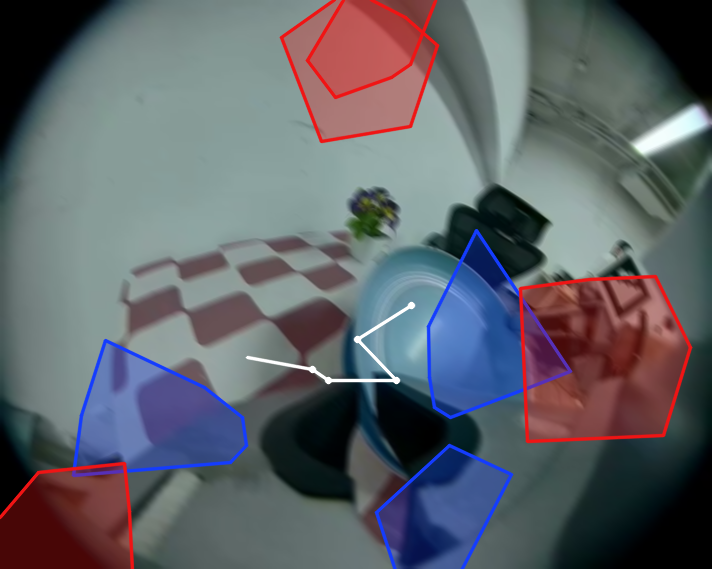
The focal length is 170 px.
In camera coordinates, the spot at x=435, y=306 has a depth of 17.7 cm.
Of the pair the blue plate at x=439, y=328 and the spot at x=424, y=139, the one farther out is the spot at x=424, y=139.
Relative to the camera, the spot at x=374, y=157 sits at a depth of 42.1 cm.
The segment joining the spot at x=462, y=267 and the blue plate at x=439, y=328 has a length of 8.8 cm.
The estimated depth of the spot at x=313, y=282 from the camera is 26.7 cm.
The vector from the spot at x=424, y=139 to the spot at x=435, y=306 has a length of 71.1 cm.
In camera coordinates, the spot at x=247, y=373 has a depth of 13.4 cm.
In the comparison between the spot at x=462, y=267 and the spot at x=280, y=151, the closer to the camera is the spot at x=462, y=267.
